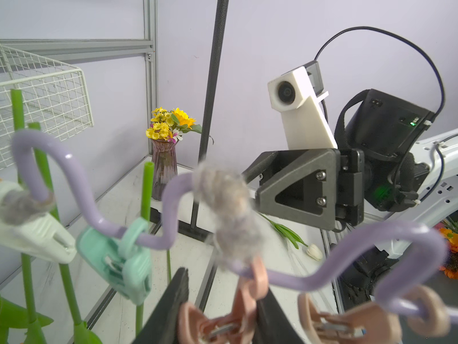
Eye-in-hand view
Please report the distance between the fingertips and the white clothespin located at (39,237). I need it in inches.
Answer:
4
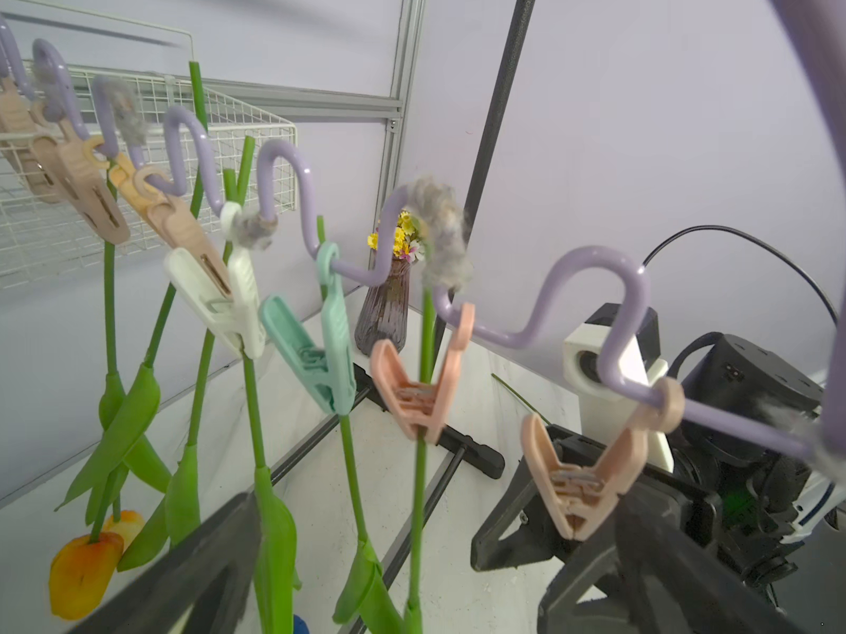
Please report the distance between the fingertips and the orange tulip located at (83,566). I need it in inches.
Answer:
11
